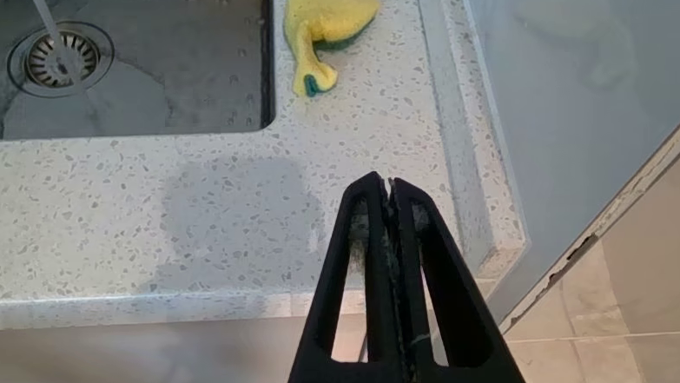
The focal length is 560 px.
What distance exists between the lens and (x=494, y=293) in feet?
1.08

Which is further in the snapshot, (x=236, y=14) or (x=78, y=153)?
(x=236, y=14)

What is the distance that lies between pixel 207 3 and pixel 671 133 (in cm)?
64.5

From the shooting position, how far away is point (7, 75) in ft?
2.12

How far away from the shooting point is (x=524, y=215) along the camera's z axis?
0.946 feet

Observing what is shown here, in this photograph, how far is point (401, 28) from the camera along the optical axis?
40.0 cm

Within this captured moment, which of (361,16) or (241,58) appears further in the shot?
(241,58)

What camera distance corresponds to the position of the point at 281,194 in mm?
322

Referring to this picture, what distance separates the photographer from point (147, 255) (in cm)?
29.8

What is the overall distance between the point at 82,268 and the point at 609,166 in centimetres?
25.5

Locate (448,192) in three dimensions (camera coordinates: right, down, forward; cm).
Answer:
(6.4, 0.1, 33.4)

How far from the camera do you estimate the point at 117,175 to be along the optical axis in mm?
321

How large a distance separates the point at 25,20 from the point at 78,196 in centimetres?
49.5

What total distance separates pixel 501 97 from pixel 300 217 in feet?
0.42

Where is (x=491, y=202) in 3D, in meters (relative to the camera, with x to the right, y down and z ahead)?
(0.078, 0.006, 0.291)

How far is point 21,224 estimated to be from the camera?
30.3 centimetres

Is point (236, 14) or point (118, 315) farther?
point (236, 14)
